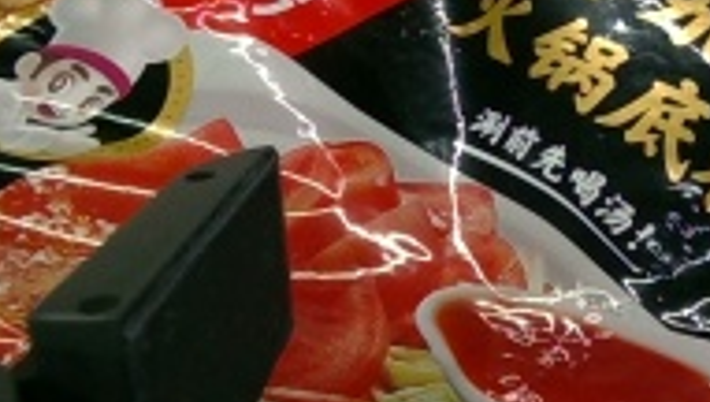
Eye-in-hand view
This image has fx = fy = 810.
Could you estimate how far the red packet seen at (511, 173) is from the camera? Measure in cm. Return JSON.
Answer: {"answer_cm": 14.1}
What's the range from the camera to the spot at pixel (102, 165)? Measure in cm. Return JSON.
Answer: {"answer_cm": 13.8}
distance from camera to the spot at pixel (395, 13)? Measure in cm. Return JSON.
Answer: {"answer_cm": 16.1}
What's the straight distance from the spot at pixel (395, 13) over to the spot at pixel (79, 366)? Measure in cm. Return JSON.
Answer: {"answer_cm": 11.0}
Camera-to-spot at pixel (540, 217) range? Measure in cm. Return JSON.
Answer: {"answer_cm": 13.6}
